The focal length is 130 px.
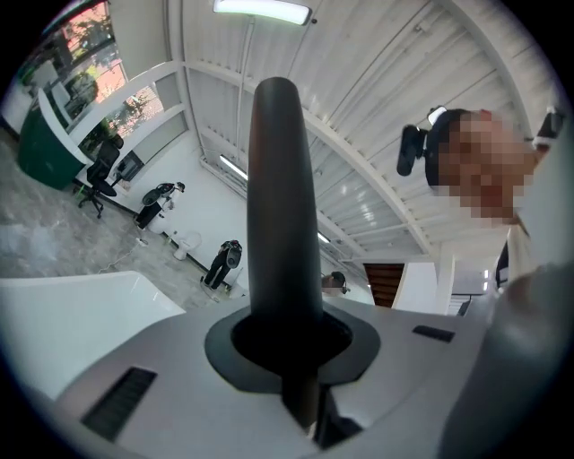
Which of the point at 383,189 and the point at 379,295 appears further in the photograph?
the point at 379,295

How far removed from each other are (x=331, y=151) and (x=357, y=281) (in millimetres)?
4964

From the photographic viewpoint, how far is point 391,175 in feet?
4.749

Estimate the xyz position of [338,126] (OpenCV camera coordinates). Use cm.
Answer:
(62.0, -119.3, 137.5)

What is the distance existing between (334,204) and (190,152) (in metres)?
4.082

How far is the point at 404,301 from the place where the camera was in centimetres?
186.4

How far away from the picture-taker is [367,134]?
1.251m

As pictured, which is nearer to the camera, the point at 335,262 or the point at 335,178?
the point at 335,178

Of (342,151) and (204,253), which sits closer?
(342,151)

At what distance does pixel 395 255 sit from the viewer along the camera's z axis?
236.8 cm

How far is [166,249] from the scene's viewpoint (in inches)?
101.17

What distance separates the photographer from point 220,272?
277.2 centimetres

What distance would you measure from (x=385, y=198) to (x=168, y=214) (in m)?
5.056

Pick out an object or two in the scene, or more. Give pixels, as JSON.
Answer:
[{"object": "dark handle", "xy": [280, 216]}]

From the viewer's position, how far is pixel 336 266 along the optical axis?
4537 mm

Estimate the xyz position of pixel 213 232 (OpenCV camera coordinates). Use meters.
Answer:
(-2.154, 0.229, 3.675)

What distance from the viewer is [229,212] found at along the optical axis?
3.926 m

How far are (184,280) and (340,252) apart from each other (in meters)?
3.925
